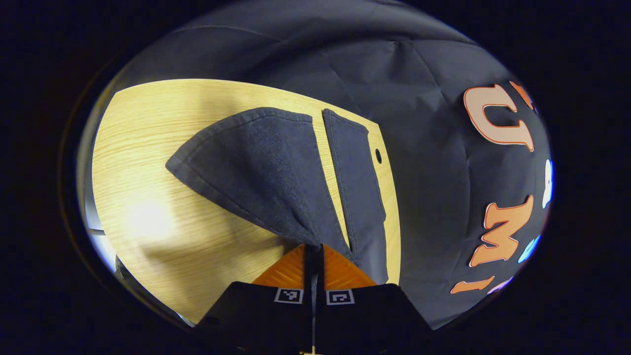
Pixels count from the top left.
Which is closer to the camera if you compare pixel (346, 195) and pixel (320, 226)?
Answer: pixel (320, 226)
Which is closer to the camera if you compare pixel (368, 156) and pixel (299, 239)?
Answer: pixel (299, 239)
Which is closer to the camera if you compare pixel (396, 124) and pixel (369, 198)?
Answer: pixel (369, 198)
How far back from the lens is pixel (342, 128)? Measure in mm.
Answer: 346 mm
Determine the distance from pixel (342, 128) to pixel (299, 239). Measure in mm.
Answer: 286 mm
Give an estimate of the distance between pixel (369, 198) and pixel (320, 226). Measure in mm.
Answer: 217 mm
